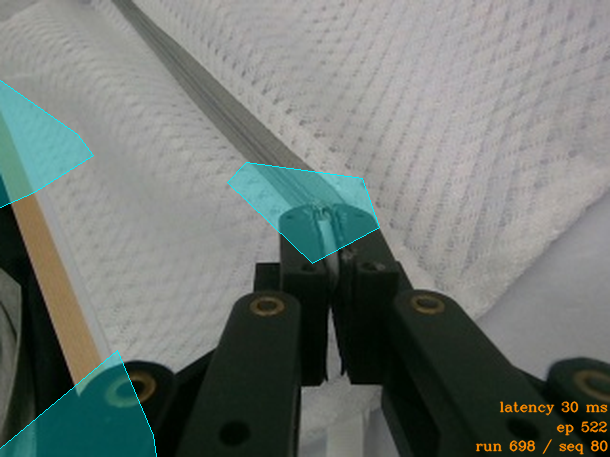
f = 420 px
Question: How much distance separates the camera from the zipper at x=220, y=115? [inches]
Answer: 7.0 inches

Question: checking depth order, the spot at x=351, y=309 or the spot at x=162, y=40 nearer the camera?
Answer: the spot at x=351, y=309

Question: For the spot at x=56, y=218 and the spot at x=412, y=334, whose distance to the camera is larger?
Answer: the spot at x=56, y=218

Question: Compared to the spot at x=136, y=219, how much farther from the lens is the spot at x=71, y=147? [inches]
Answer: 1.3 inches

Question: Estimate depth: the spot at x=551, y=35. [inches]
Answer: 5.1 inches

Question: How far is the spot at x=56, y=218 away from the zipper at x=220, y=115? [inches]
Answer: 3.8 inches

